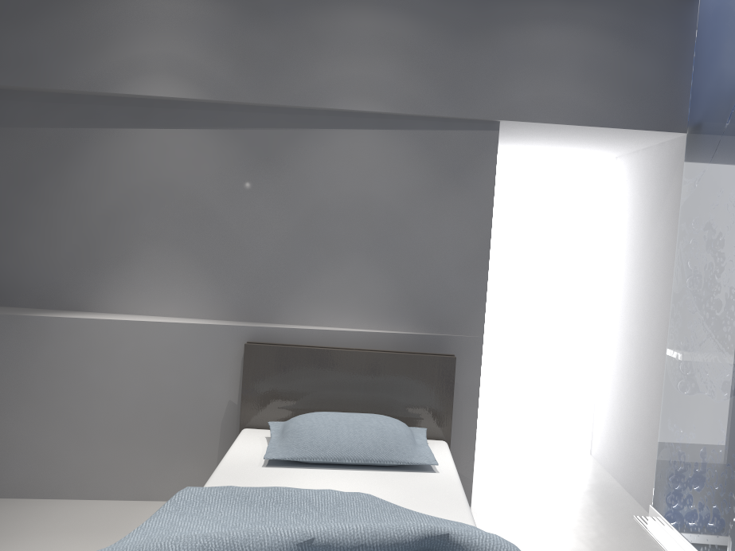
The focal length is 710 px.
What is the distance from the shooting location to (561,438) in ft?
16.8

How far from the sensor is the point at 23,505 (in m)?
3.37

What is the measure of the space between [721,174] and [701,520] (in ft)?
5.07

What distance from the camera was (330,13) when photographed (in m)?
3.49

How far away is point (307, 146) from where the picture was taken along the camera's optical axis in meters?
3.59

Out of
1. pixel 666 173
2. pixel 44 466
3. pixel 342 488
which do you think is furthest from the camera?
pixel 666 173

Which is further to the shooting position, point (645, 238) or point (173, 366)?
point (645, 238)

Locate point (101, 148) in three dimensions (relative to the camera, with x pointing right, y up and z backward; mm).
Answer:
(-1346, 642, -3598)

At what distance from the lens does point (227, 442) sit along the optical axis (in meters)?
3.53

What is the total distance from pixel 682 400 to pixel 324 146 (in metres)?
2.15

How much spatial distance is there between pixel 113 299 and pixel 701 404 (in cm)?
290

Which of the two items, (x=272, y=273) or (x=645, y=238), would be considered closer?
(x=272, y=273)

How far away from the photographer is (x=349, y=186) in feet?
11.8

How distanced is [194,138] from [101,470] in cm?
171

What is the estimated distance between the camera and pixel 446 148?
358cm

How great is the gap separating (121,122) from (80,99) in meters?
0.24

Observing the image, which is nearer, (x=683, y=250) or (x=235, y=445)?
(x=235, y=445)

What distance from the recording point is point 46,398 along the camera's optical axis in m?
3.42

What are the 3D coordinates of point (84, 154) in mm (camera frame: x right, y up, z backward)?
(-1435, 610, -3601)

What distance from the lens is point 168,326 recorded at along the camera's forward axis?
11.4 ft

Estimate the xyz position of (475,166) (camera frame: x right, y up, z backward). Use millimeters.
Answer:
(545, 551, -3585)

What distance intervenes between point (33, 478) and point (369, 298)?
186 centimetres

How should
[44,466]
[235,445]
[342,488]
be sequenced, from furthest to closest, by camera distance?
[44,466], [235,445], [342,488]
